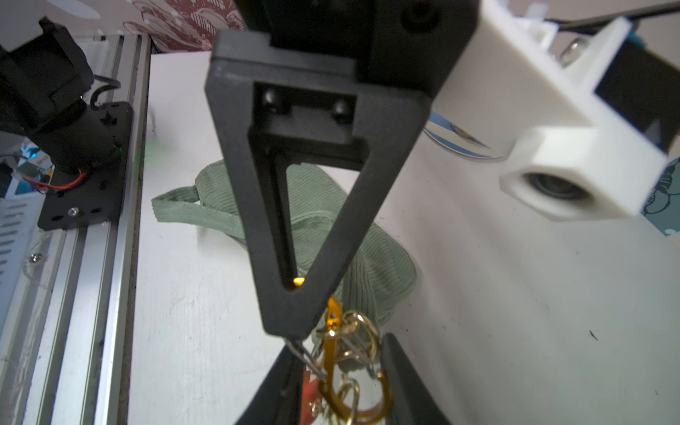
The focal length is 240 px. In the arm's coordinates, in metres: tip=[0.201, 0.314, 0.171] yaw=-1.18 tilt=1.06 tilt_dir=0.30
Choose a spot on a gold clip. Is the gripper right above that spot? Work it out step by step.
Gold clip: at (328, 364)
Where the gripper would land: (317, 365)
Offset right in the image ≈ -0.007 m (as if seen from straight overhead; perspective puts the point's pixel right of the landing spot)
Offset up in the image ≈ -0.006 m
Image right, in the arm's axes = (cos(yaw), sin(yaw)) = (cos(-1.18), sin(-1.18)) = (0.381, -0.925)
Image up, in the arm's axes = (-sin(yaw), cos(yaw)) = (0.925, 0.381)
Move = offset right × image right + offset up × image up = -0.007 × (0.381, -0.925) + (-0.006) × (0.925, 0.381) = (-0.008, 0.004) m
New position = tip + move = (0.201, 0.314) + (-0.008, 0.004) = (0.193, 0.318) m
Distance to move = √((-0.008)² + 0.004²) = 0.009 m
Lined up (within 0.02 m)? 0.009 < 0.02, so yes
